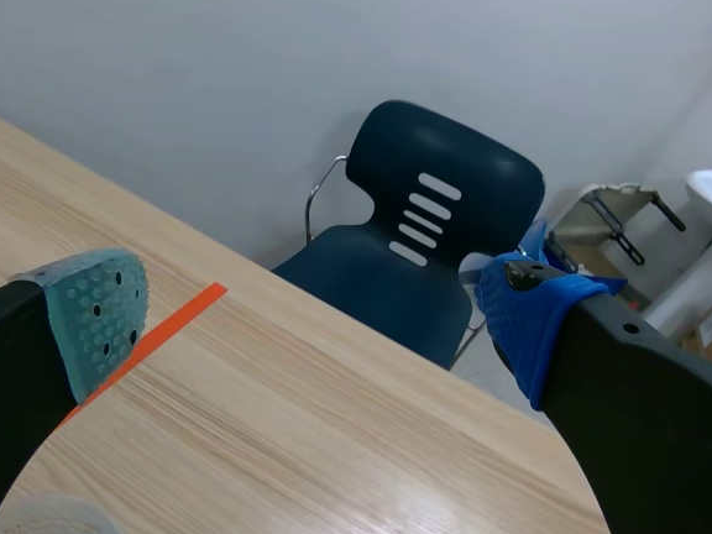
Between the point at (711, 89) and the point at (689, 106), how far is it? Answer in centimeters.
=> Best guess: 5.9 cm.
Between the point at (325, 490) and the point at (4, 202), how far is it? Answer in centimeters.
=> Best guess: 48.5 cm.
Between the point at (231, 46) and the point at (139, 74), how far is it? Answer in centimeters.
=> Best guess: 18.4 cm.
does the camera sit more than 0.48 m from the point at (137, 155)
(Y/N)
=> Y
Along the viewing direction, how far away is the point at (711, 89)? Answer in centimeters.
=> About 121.4 cm.
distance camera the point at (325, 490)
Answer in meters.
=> About 0.428 m.
